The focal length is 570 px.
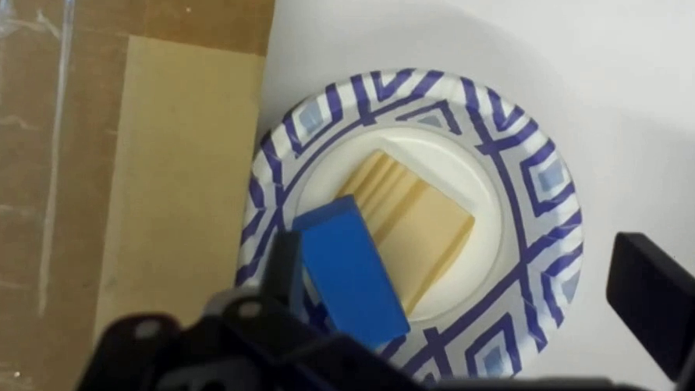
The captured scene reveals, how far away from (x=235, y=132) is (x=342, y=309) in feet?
0.308

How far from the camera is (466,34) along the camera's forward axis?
264 millimetres

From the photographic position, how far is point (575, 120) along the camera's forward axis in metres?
0.272

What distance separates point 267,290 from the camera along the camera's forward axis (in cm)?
12.5

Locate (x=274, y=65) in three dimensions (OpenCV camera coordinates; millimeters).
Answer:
(-34, -61, 268)

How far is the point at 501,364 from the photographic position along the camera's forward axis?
0.264 m

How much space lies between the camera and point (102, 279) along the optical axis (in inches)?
8.36

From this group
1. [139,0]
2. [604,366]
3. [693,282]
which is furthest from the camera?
[604,366]

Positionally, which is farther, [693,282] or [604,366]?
[604,366]

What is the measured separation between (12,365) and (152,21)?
14.6 centimetres

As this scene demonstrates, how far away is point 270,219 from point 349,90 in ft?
0.224

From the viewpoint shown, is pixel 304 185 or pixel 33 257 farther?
pixel 304 185

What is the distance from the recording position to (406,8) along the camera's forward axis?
26.2 centimetres

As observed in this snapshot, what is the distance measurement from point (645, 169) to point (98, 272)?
24.8 cm

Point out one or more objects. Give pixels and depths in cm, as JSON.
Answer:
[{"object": "blue block", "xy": [353, 276], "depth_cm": 25.0}, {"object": "patterned paper bowl", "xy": [549, 177], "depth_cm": 24.0}, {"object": "natural wooden block", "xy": [424, 240], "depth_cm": 27.7}]

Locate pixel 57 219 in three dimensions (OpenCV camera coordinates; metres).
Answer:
(-0.107, 0.009, 0.211)

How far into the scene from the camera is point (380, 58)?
0.266 metres

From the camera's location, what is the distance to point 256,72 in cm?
20.5
